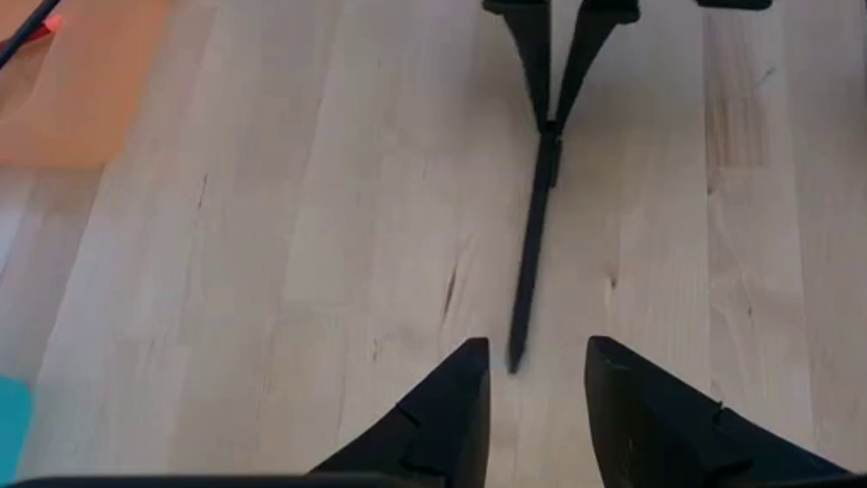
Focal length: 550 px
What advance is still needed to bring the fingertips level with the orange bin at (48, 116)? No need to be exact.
~22 cm
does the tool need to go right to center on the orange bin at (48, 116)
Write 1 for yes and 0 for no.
0
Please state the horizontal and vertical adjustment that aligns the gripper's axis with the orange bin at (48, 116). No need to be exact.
26 cm to the left, then 3 cm up
